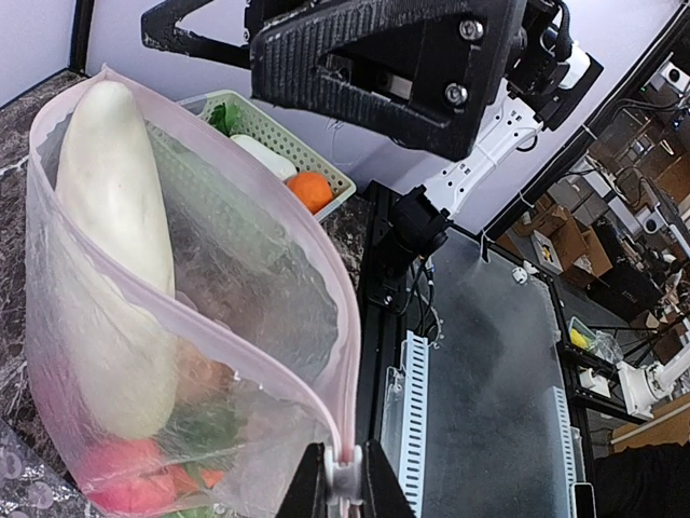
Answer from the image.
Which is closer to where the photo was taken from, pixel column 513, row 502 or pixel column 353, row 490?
Pixel column 353, row 490
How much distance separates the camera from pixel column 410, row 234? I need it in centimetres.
51.3 cm
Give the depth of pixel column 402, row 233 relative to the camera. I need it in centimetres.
52.5 cm
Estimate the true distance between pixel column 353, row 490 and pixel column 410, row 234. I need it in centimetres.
45.5 cm
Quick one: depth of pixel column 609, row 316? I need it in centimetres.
296.7 cm
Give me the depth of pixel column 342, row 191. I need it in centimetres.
57.5 cm
